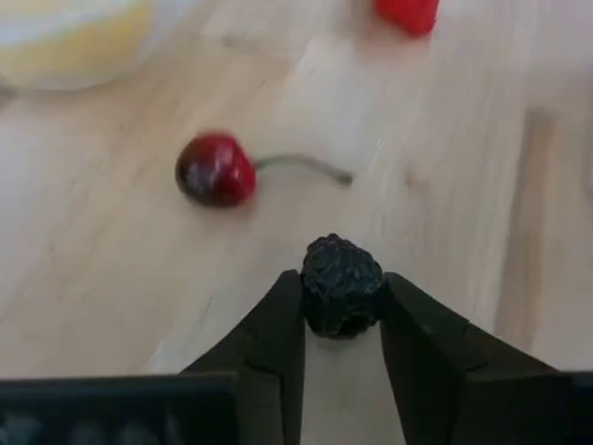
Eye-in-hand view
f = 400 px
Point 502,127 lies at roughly 144 millimetres from the camera.
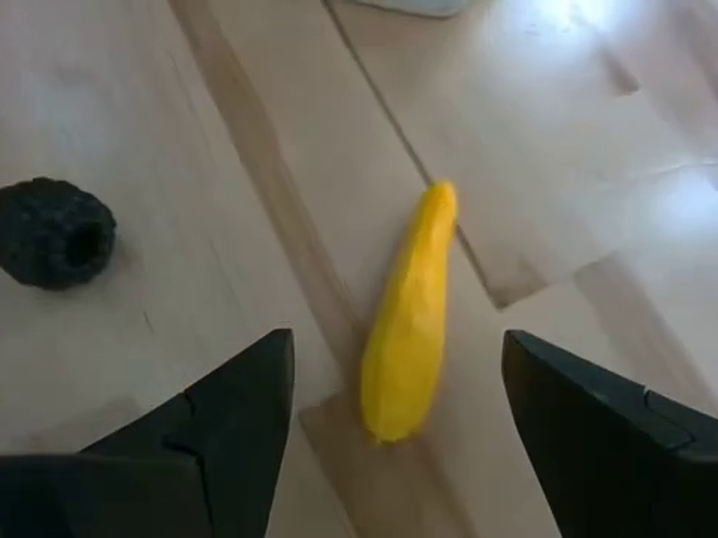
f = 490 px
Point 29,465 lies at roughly 36 millimetres from the camera.
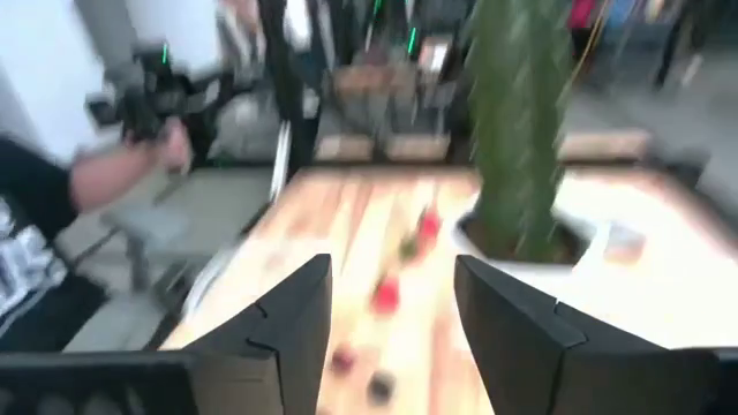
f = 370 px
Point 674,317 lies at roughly 412 millimetres from the camera.
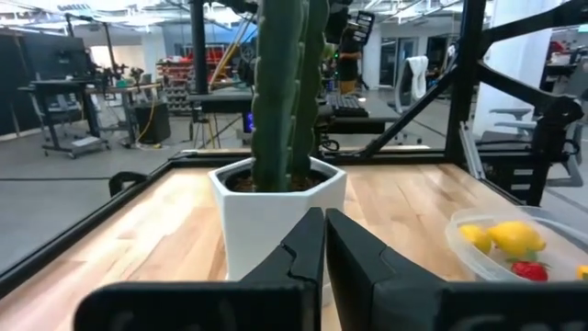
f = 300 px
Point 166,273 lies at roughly 386 millimetres from the camera.
